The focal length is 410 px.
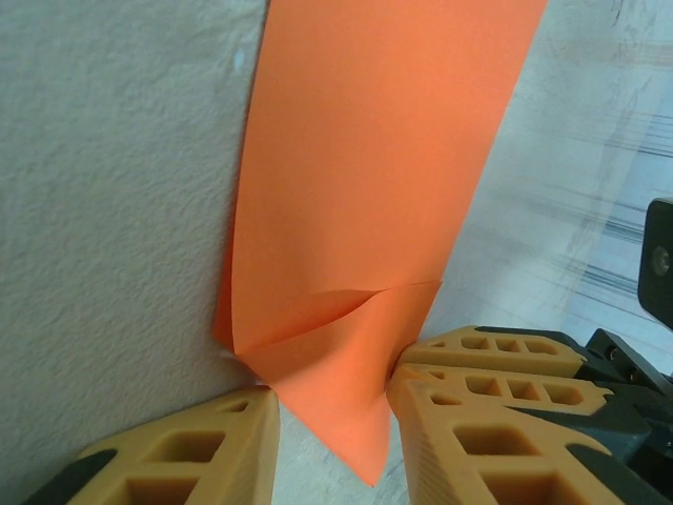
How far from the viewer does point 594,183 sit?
1.141 feet

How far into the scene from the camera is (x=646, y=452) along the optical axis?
0.113 m

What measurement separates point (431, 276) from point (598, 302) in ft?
1.863

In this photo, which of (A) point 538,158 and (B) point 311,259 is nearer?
(B) point 311,259

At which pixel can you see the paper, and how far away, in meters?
(368, 179), 0.096 meters

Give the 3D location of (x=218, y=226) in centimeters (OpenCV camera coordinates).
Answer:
(-1.9, -0.4, 7.0)

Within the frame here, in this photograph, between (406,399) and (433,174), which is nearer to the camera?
(406,399)

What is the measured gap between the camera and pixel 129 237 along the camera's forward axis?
0.059 meters

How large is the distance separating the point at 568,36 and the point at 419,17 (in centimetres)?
11.5

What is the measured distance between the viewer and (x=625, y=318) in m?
0.568

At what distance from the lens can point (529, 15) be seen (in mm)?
131

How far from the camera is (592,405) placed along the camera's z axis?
11.8 centimetres

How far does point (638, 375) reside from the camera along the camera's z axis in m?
0.141

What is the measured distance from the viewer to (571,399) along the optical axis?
126mm

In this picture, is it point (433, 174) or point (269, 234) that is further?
point (433, 174)

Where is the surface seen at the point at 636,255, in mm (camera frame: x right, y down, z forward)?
(415, 7, 552)

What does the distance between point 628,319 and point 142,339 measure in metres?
0.673

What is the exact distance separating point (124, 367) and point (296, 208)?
41mm
